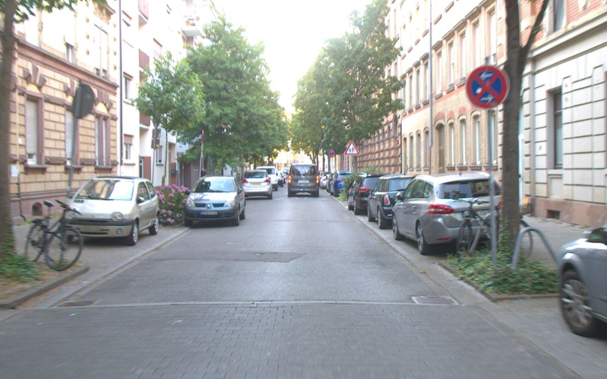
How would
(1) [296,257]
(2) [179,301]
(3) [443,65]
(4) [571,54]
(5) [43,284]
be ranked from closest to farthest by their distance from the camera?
(2) [179,301]
(5) [43,284]
(1) [296,257]
(4) [571,54]
(3) [443,65]

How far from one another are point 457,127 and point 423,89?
8125 millimetres

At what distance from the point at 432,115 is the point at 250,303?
1064 inches

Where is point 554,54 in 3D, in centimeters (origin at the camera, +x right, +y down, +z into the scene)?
(674, -348, 1749)

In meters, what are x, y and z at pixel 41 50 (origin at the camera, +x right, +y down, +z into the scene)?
(-8.15, -4.11, 20.63)

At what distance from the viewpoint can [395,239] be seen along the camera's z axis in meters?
15.3

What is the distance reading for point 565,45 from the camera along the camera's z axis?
657 inches

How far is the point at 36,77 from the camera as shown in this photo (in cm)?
2037

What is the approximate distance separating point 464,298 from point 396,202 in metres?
7.10

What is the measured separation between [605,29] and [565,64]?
2.20 metres

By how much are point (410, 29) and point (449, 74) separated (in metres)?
11.3

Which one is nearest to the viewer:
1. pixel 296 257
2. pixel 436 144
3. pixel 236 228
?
pixel 296 257

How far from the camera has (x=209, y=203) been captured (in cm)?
1924

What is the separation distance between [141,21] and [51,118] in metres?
15.2

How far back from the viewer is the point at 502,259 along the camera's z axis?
966 cm

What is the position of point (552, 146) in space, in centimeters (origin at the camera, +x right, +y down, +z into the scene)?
(688, -113, 1801)

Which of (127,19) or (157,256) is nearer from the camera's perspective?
(157,256)

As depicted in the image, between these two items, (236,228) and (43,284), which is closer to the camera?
(43,284)

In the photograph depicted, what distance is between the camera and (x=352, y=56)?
115 feet

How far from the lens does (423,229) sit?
12.7 metres

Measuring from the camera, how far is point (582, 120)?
51.8 ft

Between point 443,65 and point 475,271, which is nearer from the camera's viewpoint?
point 475,271

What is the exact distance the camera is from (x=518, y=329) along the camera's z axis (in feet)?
21.7
